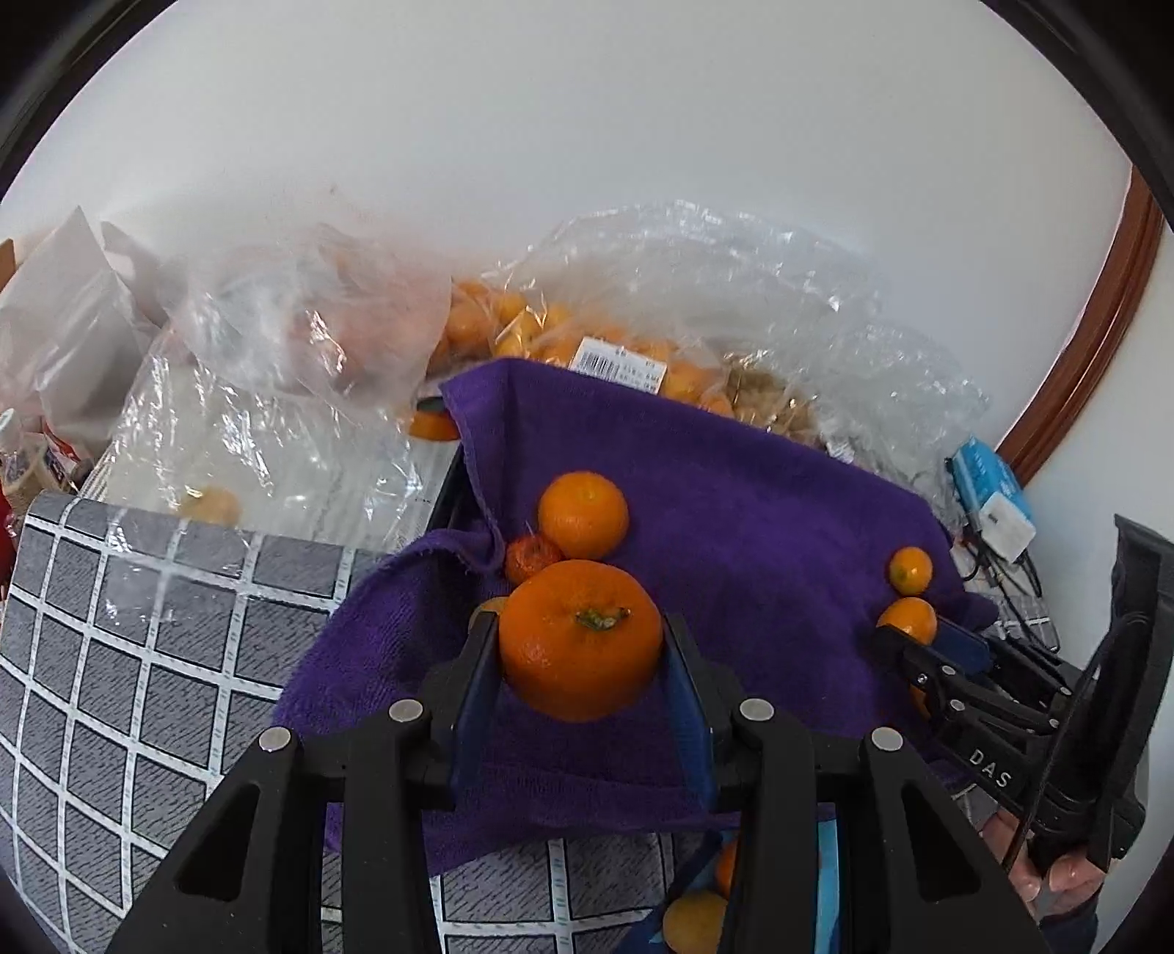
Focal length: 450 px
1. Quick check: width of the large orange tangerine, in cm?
3.8 cm
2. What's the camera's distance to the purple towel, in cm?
24.0 cm
